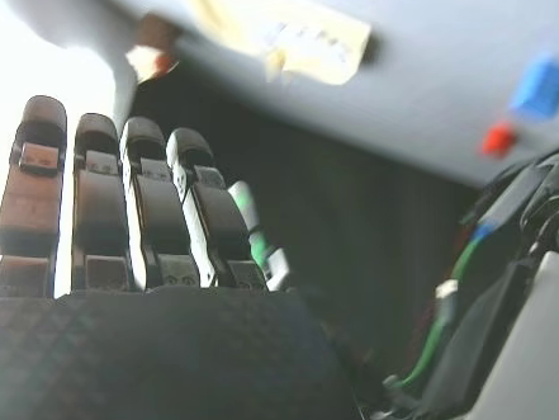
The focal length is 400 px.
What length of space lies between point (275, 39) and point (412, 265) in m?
0.503

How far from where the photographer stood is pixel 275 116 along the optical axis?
2.853ft

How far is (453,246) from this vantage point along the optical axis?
79.7 centimetres

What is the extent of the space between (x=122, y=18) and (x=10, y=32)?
0.646ft

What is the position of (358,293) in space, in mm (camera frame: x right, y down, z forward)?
(153, 165, 791)

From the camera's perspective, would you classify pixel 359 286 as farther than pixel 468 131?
Yes

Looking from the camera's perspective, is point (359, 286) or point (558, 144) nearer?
point (558, 144)

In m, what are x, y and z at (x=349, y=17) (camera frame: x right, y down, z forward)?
(0.063, -0.176, 0.392)

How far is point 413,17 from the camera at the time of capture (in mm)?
354

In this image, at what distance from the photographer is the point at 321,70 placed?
0.541 meters

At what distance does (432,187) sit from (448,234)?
0.096 metres

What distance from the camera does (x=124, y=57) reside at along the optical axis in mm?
709

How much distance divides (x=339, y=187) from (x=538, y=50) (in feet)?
1.682

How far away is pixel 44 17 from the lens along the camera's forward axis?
561mm

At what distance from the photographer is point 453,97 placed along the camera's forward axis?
0.473 m

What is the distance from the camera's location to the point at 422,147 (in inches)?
27.98

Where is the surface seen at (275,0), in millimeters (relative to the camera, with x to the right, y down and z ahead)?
(-5, -203, 413)

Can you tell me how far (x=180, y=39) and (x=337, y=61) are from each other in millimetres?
312

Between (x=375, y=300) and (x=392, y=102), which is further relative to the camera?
(x=375, y=300)

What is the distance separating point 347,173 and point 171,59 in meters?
0.394

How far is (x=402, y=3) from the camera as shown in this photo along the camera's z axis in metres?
0.342
